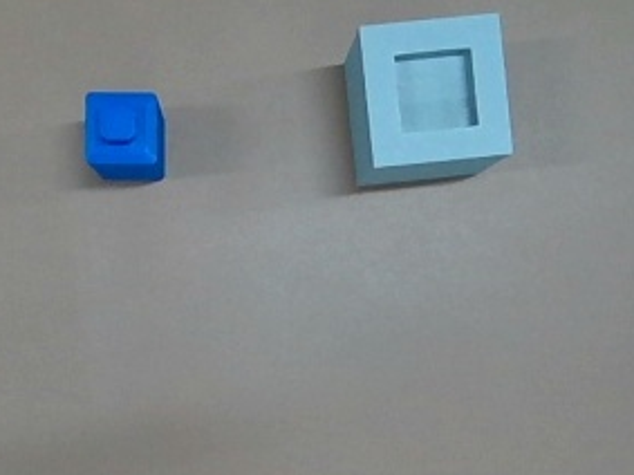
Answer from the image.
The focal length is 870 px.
depth reading for the spot at (444, 382) ... 61.8 centimetres
depth reading for the spot at (597, 45) ... 66.2 centimetres
depth reading for the spot at (552, 334) ... 63.0 centimetres
depth reading for the spot at (527, 395) ... 62.2 centimetres
depth reading for the spot at (552, 63) ... 65.7 centimetres
depth reading for the spot at (621, 157) ... 65.3 centimetres
the spot at (552, 63) / the spot at (527, 395) distance ... 24.1 centimetres
the spot at (135, 435) z-depth ... 59.4 centimetres
